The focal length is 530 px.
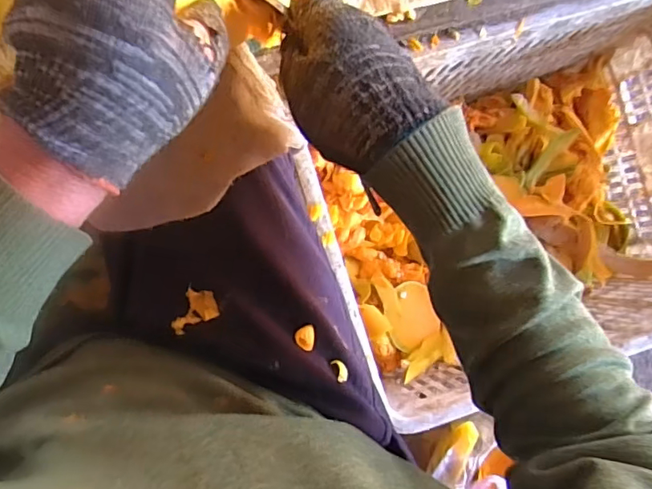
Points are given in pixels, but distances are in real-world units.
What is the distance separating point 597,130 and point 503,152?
15.5 centimetres

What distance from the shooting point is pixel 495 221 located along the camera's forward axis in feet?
0.898

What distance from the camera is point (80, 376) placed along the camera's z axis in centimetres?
32.9

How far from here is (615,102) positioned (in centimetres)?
76.7

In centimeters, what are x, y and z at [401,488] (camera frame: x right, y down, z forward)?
(3.5, 11.5, 24.2)

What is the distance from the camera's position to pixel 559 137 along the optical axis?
0.731m

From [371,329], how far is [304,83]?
0.411 metres

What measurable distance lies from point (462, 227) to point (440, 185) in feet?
0.080

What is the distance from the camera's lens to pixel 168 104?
236 millimetres

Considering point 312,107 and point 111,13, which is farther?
point 312,107

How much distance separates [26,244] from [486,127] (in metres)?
0.645

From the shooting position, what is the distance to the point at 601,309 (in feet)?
2.219

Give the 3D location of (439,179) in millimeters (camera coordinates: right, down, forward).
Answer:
(57, -32, 271)

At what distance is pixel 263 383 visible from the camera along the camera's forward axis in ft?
1.155

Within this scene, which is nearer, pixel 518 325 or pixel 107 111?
pixel 107 111

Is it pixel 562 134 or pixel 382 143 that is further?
pixel 562 134

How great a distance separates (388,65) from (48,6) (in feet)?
0.518

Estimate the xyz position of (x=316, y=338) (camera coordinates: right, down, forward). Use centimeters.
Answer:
(-0.7, 6.7, 36.9)

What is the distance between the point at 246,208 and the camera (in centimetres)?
34.4

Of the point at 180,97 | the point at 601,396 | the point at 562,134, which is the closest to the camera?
the point at 180,97

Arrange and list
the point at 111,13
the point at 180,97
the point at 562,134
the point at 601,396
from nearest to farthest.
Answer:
the point at 111,13
the point at 180,97
the point at 601,396
the point at 562,134

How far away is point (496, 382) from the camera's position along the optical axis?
29.5 cm

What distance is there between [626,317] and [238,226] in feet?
1.616
